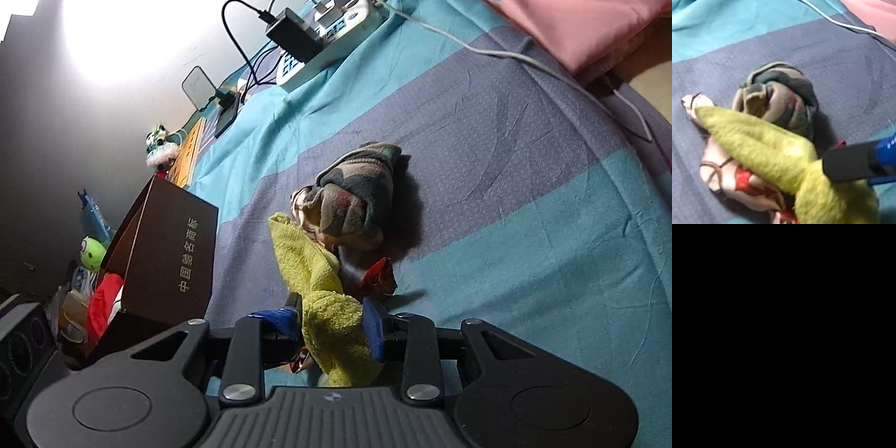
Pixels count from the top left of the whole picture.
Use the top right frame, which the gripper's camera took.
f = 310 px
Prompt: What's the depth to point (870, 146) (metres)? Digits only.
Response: 0.143

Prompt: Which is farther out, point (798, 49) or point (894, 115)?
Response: point (798, 49)

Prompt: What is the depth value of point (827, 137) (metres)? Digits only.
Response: 0.249

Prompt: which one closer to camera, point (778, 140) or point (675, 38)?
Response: point (778, 140)

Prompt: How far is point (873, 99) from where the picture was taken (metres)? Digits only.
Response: 0.283

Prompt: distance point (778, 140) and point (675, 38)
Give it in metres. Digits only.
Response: 0.198

